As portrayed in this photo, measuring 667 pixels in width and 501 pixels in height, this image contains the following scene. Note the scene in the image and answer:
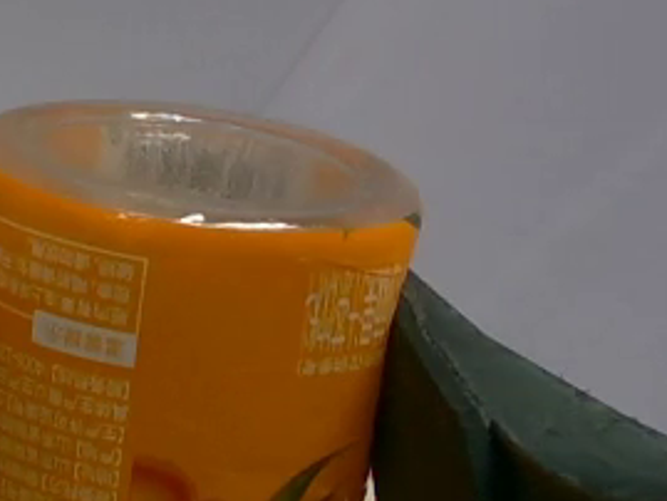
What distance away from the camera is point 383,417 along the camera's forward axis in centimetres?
12.1

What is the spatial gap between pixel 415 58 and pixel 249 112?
16.0 cm

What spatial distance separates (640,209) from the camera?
689mm

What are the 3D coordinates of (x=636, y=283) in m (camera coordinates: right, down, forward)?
(0.204, 0.021, 0.703)

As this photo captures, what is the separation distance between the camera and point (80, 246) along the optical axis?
0.097 metres

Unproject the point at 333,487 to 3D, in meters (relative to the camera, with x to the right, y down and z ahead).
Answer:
(0.000, 0.027, 0.117)

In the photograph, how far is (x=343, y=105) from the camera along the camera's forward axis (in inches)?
31.22

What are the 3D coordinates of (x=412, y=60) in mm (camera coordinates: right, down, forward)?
(60, -146, 754)

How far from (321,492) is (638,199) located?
61.2 centimetres

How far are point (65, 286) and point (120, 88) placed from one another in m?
0.586

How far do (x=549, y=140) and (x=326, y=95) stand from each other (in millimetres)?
187

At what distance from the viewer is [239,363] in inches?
4.07

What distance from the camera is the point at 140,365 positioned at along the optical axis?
0.332ft

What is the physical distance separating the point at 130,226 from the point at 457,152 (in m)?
0.667

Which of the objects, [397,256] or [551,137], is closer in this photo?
[397,256]

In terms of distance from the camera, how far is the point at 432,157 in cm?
76.2

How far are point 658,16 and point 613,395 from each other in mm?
265

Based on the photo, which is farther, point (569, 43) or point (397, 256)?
point (569, 43)

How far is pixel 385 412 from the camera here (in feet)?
0.392

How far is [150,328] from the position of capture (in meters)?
0.100
